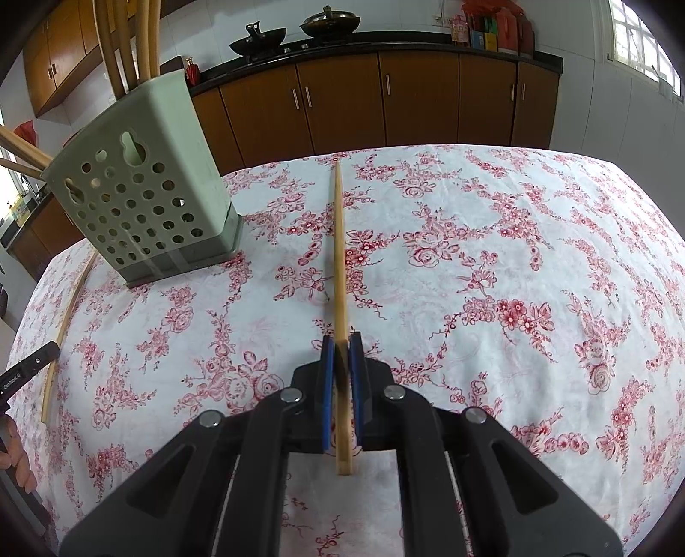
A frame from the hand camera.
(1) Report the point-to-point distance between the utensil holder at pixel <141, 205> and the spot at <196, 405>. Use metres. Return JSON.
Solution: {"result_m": 0.130}
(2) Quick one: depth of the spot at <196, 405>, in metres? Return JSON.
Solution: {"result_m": 0.114}
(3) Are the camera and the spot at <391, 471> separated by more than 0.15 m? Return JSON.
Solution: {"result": false}
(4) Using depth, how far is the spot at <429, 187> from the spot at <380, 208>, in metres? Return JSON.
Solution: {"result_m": 0.053}
